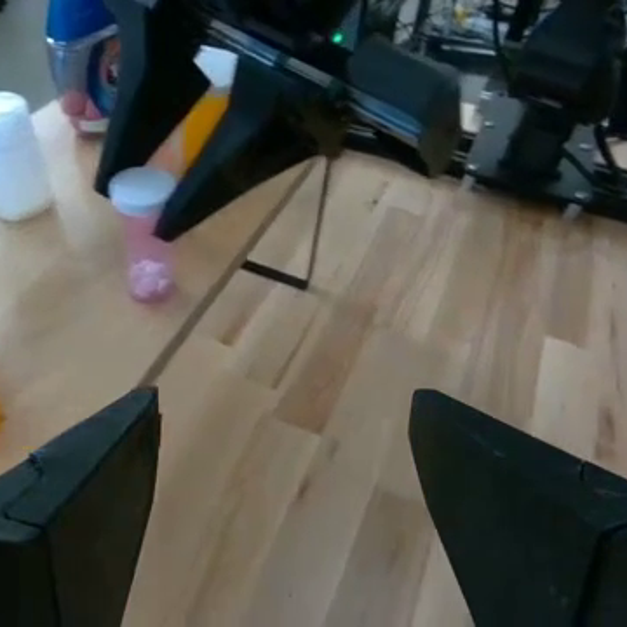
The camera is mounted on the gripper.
- Left or right: where is the blue jar at <84, 63> relative to the jaws? Reply in plain English.
- From the hand's current position, the blue jar at <84, 63> is to the left.
- How far forward must the end effector still travel before its fingertips draw level with the blue jar at <84, 63>? Reply in plain English.
- In the pointing direction, the distance still to close between the jaws and the blue jar at <84, 63> is 26.7 centimetres.
- How much should the hand move up or down, in its own frame, to line up with the blue jar at <84, 63>? Reply in plain English.
- In the end effector frame, the vertical misalignment between the approach axis and the blue jar at <84, 63> is 8.4 centimetres up.
